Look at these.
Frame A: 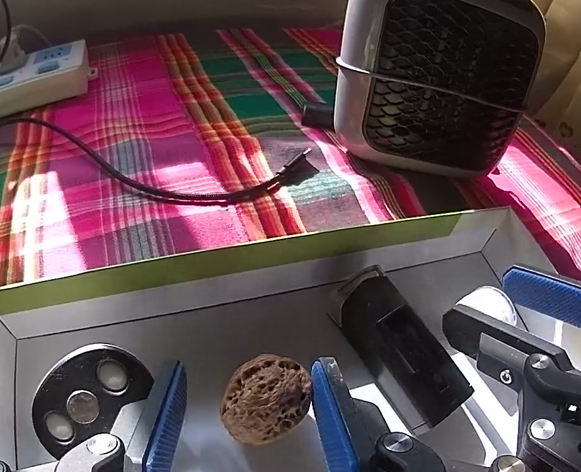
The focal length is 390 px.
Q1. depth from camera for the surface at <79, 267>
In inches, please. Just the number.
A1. 6.2

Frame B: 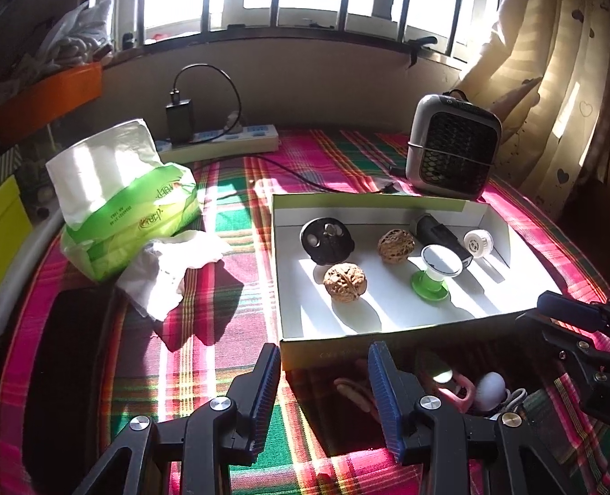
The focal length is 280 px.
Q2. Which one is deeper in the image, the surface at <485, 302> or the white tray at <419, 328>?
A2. surface at <485, 302>

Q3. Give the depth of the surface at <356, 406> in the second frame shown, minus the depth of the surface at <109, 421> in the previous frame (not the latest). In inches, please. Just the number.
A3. 1.4

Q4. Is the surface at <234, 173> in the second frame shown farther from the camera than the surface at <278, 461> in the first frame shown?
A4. Yes.

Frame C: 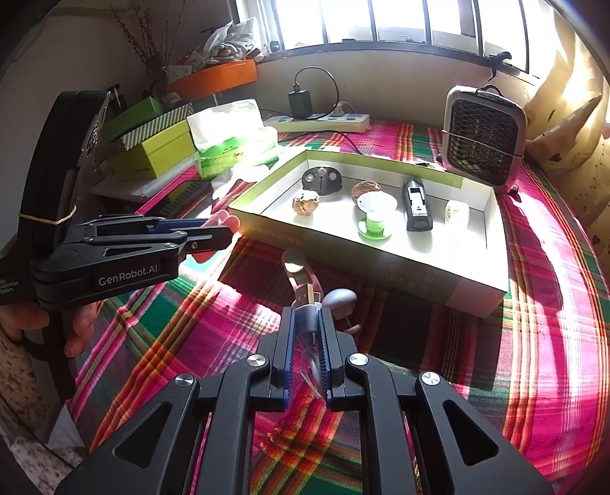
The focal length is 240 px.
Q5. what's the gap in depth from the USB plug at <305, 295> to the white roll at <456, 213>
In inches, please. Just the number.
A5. 2.0

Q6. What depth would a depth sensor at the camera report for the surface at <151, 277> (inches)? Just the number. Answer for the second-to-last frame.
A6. 7.7

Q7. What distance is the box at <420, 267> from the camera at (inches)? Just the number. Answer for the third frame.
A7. 5.4

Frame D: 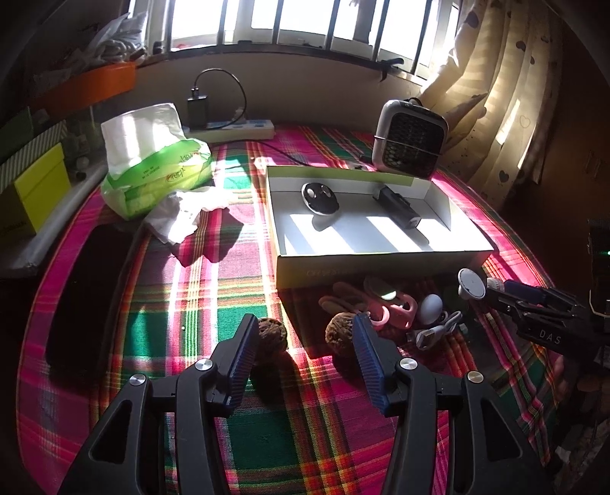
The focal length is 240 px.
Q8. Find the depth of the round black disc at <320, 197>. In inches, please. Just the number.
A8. 9.7

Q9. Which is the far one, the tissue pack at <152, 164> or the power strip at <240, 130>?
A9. power strip

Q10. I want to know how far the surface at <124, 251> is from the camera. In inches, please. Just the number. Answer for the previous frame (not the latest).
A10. 3.7

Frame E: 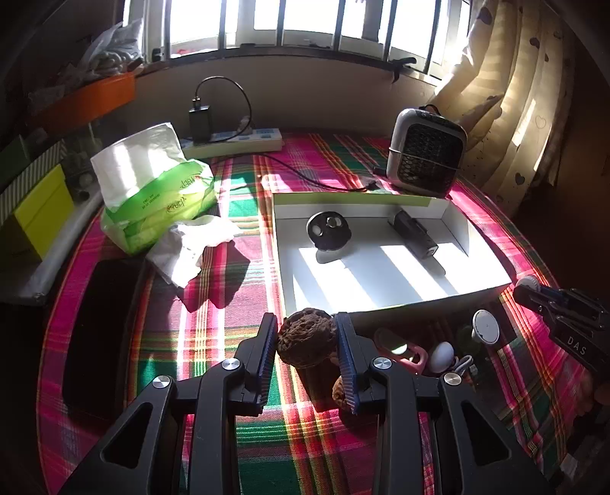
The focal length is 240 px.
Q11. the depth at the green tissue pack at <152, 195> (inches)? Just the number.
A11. 8.8

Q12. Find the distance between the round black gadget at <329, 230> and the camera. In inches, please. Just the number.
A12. 9.1

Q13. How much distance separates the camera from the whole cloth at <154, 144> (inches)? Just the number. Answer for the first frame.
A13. 8.9

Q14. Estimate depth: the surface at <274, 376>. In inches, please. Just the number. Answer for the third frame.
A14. 2.8

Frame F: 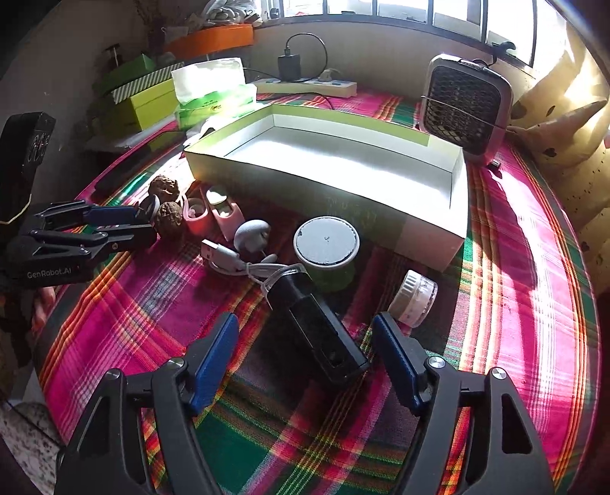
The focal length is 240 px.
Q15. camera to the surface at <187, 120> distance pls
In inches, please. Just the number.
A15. 11.7

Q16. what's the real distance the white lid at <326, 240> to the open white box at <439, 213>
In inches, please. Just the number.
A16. 4.5

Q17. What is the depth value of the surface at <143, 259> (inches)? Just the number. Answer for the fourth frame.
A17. 7.1

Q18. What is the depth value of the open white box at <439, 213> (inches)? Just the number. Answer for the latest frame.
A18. 6.7

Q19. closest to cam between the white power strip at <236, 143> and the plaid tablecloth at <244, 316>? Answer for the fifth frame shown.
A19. plaid tablecloth

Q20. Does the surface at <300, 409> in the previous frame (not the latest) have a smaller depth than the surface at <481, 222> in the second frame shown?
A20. Yes.

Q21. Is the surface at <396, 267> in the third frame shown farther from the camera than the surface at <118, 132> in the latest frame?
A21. No.

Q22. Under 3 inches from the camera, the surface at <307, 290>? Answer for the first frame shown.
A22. No.

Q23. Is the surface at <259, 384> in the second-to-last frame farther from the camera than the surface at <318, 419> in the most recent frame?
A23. No.

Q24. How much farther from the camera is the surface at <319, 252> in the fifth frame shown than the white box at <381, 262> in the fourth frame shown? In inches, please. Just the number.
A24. 2.2

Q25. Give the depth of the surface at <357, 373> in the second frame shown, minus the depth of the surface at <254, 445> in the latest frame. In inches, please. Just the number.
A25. 2.8

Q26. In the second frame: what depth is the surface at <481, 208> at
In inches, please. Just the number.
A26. 10.6

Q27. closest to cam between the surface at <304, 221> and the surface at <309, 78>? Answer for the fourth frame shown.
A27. surface at <304, 221>

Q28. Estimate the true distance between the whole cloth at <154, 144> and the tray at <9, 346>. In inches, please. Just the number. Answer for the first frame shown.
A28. 5.9

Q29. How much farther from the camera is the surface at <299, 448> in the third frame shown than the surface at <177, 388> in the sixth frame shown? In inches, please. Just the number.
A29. 1.7

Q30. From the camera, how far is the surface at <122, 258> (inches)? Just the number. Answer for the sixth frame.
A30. 6.3

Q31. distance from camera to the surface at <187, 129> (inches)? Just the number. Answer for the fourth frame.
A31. 14.7

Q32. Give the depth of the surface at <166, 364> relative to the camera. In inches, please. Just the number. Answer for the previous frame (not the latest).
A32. 5.7

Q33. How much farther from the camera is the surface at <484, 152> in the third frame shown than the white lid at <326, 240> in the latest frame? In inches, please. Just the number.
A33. 3.4

